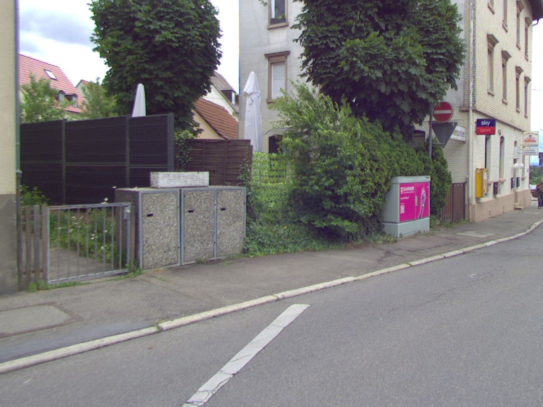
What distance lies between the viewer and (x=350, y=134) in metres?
10.9

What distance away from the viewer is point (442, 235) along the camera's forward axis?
11906 mm

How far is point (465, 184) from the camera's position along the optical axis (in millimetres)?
16051

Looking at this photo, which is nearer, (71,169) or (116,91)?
(71,169)

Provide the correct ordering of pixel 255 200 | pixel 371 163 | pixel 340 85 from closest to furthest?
1. pixel 255 200
2. pixel 371 163
3. pixel 340 85

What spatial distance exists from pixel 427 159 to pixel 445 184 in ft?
3.89

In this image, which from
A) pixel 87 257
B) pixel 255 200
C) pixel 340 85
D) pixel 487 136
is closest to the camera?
pixel 87 257

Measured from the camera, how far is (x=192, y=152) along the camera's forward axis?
10304 millimetres

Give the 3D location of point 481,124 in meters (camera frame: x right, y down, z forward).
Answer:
(7.52, -2.72, 16.05)

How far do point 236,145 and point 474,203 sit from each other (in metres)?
10.3

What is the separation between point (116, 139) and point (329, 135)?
4682 mm

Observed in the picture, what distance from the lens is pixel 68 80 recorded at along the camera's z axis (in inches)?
2318

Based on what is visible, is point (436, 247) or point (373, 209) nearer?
point (436, 247)

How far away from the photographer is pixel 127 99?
62.2ft

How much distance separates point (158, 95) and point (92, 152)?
7698 millimetres

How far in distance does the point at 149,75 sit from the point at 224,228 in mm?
11094

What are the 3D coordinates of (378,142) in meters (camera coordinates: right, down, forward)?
(2.69, -1.46, 11.56)

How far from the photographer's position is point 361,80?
39.4 ft

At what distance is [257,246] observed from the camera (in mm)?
9053

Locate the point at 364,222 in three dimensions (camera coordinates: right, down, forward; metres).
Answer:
(2.29, 0.45, 11.40)

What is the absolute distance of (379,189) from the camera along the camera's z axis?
11202 mm

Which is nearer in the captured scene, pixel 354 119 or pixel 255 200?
pixel 255 200

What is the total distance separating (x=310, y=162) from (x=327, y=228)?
4.97ft
